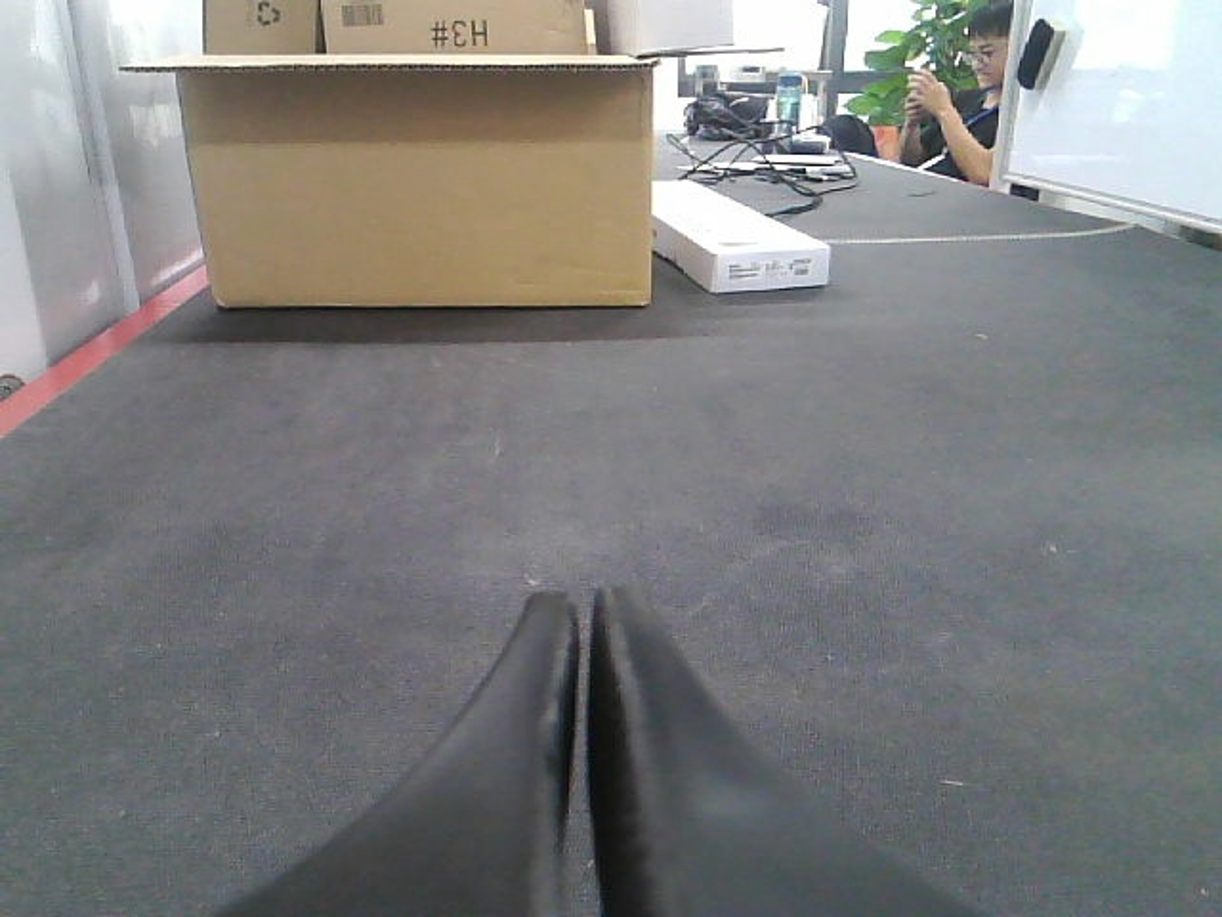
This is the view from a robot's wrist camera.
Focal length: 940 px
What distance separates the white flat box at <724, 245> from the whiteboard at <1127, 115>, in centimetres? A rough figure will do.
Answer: 79cm.
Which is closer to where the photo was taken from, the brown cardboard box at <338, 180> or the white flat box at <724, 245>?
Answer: The brown cardboard box.
